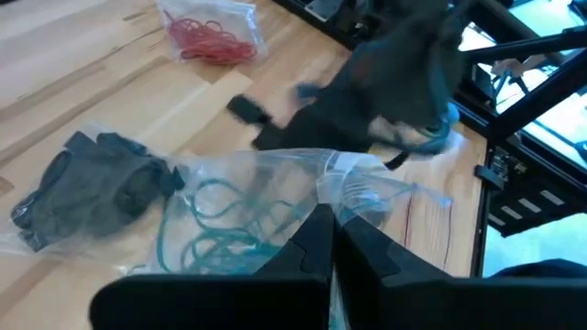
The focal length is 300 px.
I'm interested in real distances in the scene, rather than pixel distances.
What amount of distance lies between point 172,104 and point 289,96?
0.174 m

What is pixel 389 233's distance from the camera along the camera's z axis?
1.301 ft

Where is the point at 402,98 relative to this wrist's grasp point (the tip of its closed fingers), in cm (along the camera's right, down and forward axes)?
(6.3, -6.6, 9.4)

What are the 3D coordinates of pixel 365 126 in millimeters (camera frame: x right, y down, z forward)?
(51, -30, 221)

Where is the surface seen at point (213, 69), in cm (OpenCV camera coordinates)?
(-12.7, -15.0, 45.0)

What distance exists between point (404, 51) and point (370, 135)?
61 millimetres

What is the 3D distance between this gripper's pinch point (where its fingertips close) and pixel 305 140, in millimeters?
127

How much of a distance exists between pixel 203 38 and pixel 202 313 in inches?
18.85

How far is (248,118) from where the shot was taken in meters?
0.275

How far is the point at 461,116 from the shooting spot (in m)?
0.572

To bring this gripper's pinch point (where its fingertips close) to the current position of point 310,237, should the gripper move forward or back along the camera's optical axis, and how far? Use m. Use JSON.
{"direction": "back", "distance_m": 0.033}

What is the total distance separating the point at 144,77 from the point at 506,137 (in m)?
0.630

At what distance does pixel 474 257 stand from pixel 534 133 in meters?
0.340

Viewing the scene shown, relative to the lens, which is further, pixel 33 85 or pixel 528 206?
pixel 528 206

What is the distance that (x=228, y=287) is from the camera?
0.112 ft

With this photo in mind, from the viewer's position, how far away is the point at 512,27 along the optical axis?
623 mm

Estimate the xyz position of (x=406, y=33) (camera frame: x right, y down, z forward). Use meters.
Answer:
(0.072, -0.087, 0.192)

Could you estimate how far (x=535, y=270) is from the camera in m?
0.594

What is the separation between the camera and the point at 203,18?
49.9 centimetres

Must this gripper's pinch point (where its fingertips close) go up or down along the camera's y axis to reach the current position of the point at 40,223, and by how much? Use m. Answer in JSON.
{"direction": "down", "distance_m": 0.027}

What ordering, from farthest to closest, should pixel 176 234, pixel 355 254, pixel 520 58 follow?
pixel 520 58, pixel 176 234, pixel 355 254

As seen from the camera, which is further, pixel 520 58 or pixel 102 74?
pixel 520 58

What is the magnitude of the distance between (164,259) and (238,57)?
0.319 metres

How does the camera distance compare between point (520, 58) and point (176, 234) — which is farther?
point (520, 58)

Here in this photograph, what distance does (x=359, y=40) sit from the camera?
0.586 m

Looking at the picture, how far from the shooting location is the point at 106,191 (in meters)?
0.272

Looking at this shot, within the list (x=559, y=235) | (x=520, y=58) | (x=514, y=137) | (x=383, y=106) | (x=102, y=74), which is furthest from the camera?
(x=559, y=235)
